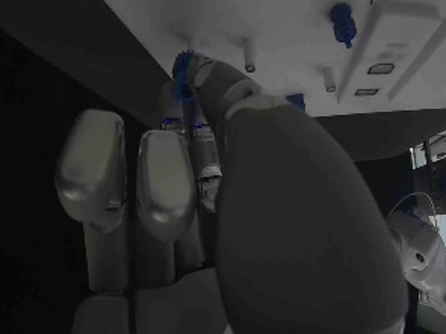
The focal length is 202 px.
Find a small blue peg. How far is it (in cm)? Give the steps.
Position in the image: (340, 18)
Opposite edges: (338, 2), (349, 47)
Size in pixels = √((349 - 338)² + (47 - 2)²) = 46 px
Physical size ≈ 2.4 cm
Depth = focal length × physical size / size in pixels = 202 × 2.4 / 46 = 10.5 cm
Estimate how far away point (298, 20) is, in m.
0.119
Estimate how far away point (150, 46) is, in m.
0.135
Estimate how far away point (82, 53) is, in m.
0.133
